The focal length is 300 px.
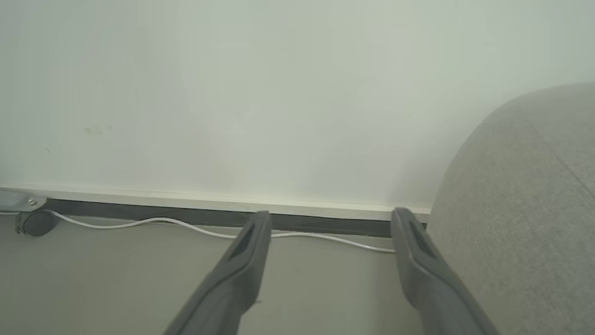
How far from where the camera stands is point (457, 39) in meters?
0.331

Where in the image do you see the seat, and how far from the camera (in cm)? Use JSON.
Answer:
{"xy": [593, 204], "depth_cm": 12.2}

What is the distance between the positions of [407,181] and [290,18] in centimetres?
30.1

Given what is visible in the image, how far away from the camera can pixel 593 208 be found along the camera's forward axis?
0.121 metres

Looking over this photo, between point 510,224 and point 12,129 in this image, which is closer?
point 510,224

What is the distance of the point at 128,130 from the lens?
51.9 centimetres

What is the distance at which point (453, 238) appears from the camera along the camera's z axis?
0.234 metres

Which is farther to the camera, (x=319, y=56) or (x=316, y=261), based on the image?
(x=316, y=261)

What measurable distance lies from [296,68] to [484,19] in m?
0.228

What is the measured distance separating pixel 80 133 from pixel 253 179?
1.012ft

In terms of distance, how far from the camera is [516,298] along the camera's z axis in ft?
0.465

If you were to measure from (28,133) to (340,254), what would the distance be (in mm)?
601

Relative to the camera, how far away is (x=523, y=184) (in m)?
0.163

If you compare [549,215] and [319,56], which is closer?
[549,215]

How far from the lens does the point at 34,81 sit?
0.490 meters

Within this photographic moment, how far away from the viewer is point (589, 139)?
14.6cm

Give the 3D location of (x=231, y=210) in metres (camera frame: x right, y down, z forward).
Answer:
(-0.125, 0.082, 0.582)

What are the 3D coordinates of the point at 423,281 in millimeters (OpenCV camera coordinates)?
(33, 30, 77)
